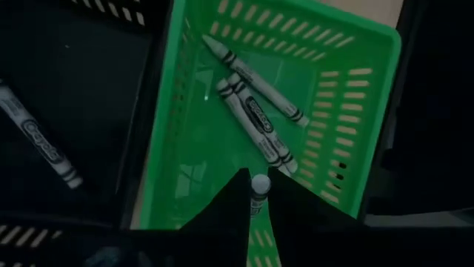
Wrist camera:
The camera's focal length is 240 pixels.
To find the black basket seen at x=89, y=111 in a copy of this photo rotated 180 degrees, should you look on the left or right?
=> right
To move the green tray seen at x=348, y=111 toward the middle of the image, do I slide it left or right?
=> left
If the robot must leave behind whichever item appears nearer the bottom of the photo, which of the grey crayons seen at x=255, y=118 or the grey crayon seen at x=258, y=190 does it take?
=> the grey crayons
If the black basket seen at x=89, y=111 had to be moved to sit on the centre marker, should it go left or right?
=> right
